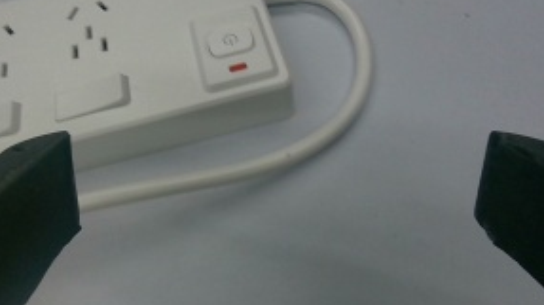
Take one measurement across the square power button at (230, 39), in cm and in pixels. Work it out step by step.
Actual span ≈ 1.8 cm
Edges: (207, 45), (251, 34)
Span in the image = sqrt((251 - 207)^2 + (45 - 34)^2) = 45 px
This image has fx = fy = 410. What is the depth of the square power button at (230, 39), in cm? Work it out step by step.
Distance from the camera = focal length * actual span / span in the image = 410 * 1.8 / 45 = 16.4 cm
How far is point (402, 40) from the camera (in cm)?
18.9
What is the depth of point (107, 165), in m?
0.174
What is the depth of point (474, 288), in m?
0.137
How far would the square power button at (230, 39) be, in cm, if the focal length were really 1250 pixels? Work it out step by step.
Distance from the camera = focal length * actual span / span in the image = 1250 * 1.8 / 45 = 50.0 cm
